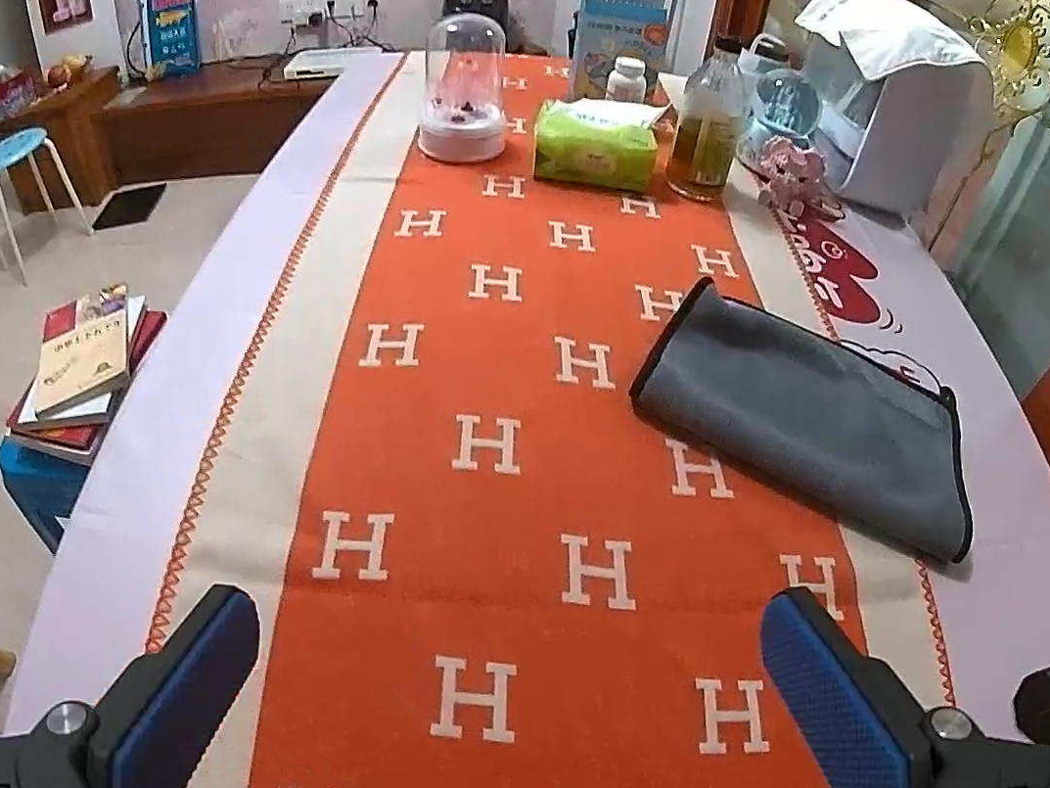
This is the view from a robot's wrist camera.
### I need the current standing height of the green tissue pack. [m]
Approx. 0.074 metres.

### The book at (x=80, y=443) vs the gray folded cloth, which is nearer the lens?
The gray folded cloth.

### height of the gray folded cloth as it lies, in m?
Approx. 0.029 metres.

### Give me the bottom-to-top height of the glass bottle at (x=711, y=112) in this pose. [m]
Approx. 0.187 metres.

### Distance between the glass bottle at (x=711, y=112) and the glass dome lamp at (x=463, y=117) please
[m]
Approx. 0.285 metres.

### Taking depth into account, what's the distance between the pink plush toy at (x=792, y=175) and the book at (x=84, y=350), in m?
Approx. 0.955 metres.

